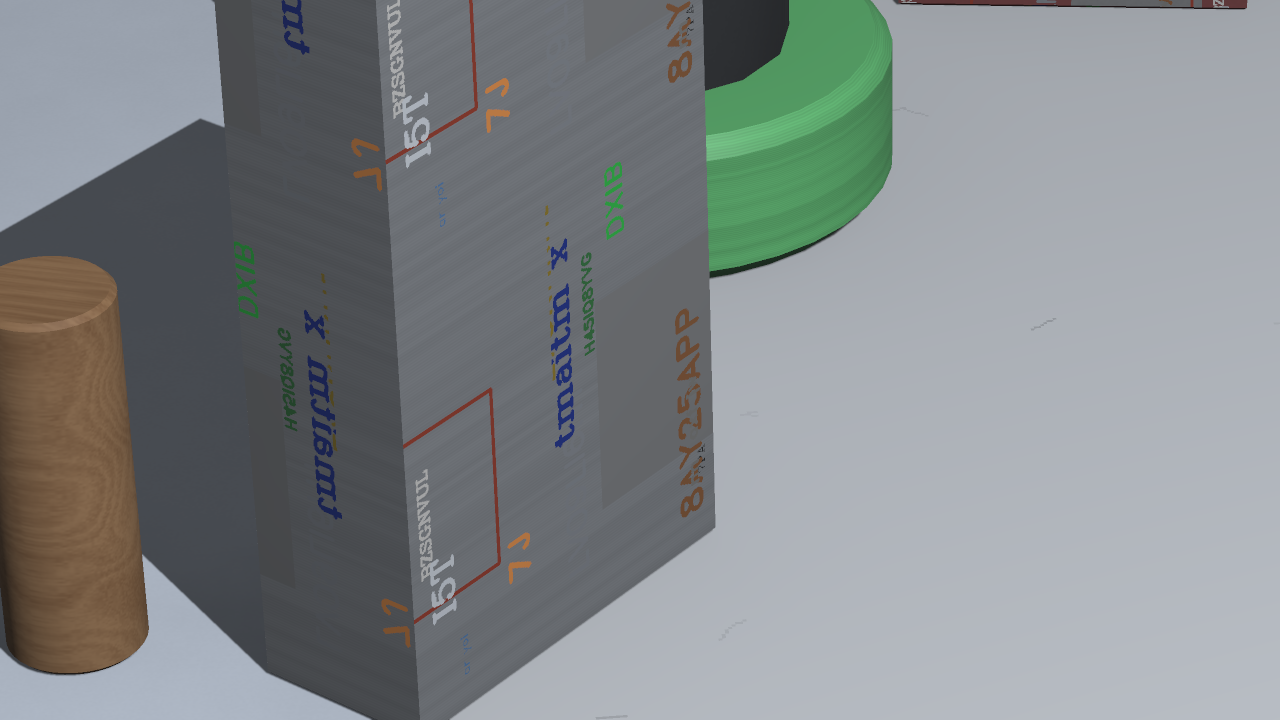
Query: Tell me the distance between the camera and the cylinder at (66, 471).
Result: Around 0.943 m
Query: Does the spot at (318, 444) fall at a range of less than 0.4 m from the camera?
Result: No
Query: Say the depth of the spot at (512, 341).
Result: Around 0.928 m
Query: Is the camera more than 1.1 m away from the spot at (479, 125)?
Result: No
